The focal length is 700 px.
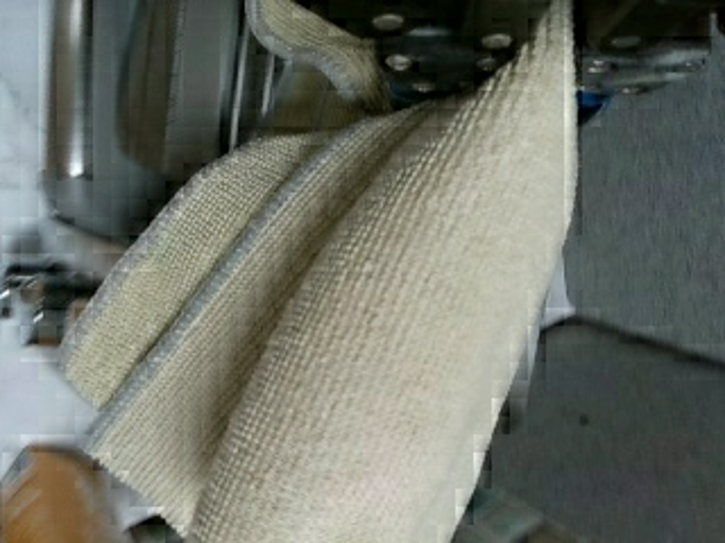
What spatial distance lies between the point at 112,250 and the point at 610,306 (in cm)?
45.7

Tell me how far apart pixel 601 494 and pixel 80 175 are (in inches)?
14.85

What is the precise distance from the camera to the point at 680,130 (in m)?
0.51

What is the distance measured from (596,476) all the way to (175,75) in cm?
37.0

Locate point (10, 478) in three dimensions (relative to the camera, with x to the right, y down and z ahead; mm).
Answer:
(-219, 129, 433)

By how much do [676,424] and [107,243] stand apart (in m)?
0.40

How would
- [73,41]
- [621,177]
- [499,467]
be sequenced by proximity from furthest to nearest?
[621,177]
[499,467]
[73,41]

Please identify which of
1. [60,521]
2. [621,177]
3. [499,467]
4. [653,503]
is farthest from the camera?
[621,177]

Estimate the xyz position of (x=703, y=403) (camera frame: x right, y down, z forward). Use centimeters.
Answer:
(24.5, 9.5, 51.1)

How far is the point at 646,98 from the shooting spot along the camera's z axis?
1.723 feet

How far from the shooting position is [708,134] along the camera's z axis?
19.42 inches

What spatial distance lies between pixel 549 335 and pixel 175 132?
0.46 meters

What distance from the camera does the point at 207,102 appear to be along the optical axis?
26.2cm

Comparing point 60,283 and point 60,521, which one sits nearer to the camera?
point 60,283

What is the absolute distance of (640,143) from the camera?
545 millimetres

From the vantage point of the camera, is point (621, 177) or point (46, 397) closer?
point (46, 397)

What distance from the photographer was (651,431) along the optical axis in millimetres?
499

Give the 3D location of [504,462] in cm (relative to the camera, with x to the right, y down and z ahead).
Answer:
(10.0, 13.5, 49.7)

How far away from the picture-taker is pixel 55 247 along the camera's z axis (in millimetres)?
365

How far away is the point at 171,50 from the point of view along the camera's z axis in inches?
10.74

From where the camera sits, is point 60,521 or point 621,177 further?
point 621,177

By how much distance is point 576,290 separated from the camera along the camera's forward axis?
2.141 feet

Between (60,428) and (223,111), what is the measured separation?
29.6cm
